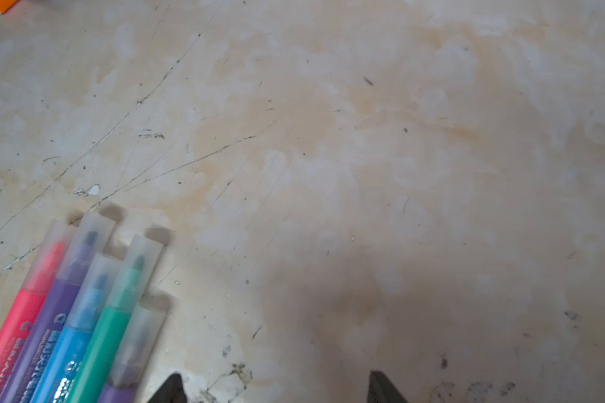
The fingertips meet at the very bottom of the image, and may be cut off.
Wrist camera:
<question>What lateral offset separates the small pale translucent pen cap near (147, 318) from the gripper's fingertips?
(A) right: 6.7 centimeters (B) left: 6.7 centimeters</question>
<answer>B</answer>
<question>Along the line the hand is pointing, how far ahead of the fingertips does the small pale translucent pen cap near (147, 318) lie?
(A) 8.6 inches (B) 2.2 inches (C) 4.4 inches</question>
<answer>B</answer>
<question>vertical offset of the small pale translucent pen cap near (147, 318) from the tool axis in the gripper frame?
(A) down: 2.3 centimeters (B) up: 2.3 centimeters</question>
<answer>A</answer>
